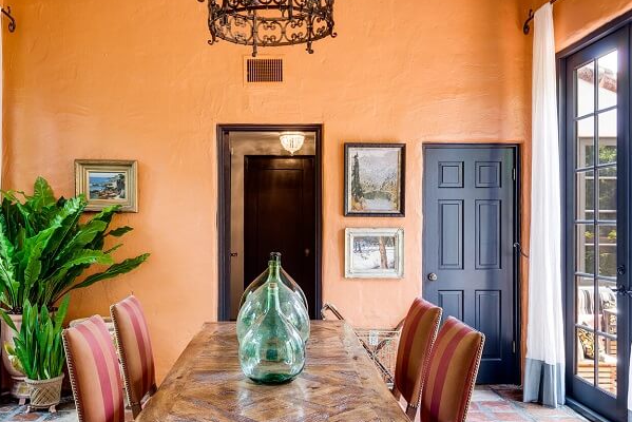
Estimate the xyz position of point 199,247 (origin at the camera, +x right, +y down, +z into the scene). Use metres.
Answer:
(-0.93, 0.29, 4.82)

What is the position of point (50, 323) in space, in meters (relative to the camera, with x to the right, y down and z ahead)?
(-1.85, 0.78, 4.12)

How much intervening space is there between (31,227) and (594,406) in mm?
3987

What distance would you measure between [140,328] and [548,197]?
9.97 ft

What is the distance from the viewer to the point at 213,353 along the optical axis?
2740 mm

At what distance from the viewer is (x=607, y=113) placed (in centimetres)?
423

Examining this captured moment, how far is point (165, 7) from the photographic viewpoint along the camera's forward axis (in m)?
4.84

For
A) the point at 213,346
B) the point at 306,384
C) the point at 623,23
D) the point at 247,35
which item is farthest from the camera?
the point at 247,35

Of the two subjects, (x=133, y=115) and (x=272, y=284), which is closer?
(x=272, y=284)

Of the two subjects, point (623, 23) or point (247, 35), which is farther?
point (247, 35)

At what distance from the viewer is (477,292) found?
510cm

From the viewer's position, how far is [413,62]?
503cm

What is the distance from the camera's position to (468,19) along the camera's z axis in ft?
16.7

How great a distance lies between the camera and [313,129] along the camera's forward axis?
4.99m

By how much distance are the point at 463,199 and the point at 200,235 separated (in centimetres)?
211

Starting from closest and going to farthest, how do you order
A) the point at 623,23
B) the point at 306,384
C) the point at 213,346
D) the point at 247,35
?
the point at 306,384 < the point at 213,346 < the point at 623,23 < the point at 247,35

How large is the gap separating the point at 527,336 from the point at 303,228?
125 inches

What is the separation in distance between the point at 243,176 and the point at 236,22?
181 inches

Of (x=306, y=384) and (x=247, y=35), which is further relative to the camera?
(x=247, y=35)

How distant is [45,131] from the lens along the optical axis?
185 inches

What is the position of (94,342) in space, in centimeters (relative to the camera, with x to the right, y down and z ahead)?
(-85, 50, 227)

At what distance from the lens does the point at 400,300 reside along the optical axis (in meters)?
4.97

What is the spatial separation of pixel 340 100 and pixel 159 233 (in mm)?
1772
